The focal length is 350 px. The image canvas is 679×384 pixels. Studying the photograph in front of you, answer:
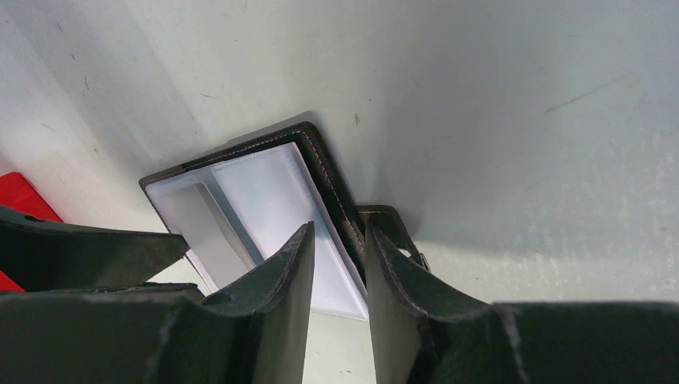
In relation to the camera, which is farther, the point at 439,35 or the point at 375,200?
the point at 375,200

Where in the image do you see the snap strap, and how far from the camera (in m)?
(396, 228), 0.140 m

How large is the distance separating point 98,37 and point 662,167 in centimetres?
23.6

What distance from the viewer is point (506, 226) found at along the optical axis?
0.119 m

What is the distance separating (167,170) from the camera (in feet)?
0.653

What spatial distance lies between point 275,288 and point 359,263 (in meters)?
0.080

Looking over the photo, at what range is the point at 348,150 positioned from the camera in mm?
134

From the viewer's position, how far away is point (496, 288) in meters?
0.135

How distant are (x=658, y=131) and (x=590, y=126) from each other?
0.014 metres

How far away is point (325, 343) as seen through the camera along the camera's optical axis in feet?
0.744

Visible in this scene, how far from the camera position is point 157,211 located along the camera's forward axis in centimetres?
22.4

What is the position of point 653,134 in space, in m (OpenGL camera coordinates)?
(0.078, 0.014, -0.086)

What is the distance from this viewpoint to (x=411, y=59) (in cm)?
10.5

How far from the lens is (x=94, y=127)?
0.227 m

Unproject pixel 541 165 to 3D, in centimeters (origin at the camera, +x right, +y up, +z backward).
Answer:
(6.0, 0.8, -10.3)

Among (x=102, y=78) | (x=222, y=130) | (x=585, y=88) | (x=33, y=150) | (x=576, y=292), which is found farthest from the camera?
(x=33, y=150)

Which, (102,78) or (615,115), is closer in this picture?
(615,115)

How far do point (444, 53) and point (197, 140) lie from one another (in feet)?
0.434
